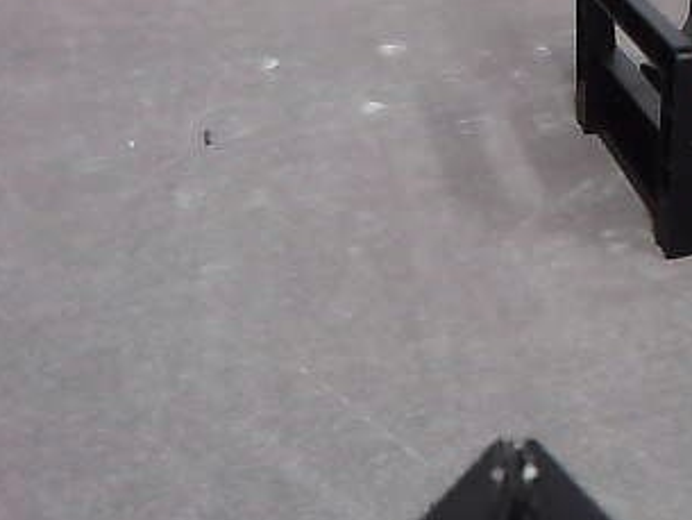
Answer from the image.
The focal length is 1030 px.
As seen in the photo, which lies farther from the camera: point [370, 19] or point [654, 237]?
I'd go with point [370, 19].
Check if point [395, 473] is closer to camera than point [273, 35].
yes
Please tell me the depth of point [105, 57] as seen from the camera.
Maybe 580 millimetres.
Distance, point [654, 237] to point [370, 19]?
Just about 275 millimetres.
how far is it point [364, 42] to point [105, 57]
I get 137 millimetres.
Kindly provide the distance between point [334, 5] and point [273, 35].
approx 50 millimetres
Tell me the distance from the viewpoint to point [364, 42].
The depth is 564 millimetres.
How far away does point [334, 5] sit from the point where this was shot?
Roughly 614 millimetres.
